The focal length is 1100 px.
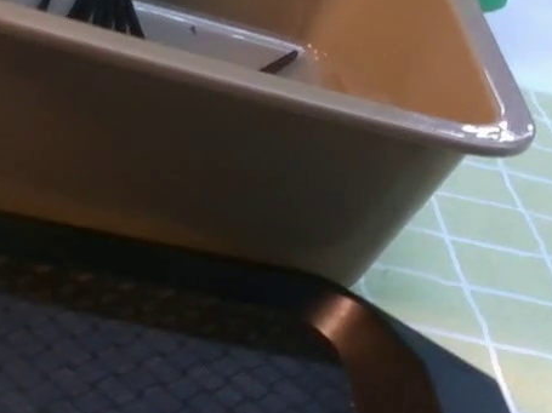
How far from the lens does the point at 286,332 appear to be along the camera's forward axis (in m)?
0.408

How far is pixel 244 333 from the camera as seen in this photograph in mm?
399

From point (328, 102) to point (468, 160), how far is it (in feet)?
0.817

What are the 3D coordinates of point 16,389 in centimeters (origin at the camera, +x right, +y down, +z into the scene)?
(-8.2, 5.7, 33.8)

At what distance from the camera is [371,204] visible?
404 millimetres

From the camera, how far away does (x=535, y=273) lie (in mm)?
509

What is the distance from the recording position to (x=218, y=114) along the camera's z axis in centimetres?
37.4

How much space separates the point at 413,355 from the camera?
37.9 centimetres

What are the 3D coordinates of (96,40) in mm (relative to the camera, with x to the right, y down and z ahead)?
(-58, -53, 355)

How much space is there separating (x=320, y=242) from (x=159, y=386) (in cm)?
9.5

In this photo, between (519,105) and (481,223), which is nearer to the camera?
(519,105)

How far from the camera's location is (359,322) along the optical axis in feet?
1.341

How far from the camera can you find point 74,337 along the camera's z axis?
369 millimetres

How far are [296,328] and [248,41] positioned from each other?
0.272 meters

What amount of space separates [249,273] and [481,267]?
13.1 centimetres

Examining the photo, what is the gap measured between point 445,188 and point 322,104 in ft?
0.699

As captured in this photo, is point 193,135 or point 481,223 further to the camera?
point 481,223

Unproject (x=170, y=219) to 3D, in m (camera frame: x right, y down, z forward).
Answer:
(-0.040, 0.005, 0.414)

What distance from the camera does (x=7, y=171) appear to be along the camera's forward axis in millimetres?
401

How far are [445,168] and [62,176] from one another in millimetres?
138
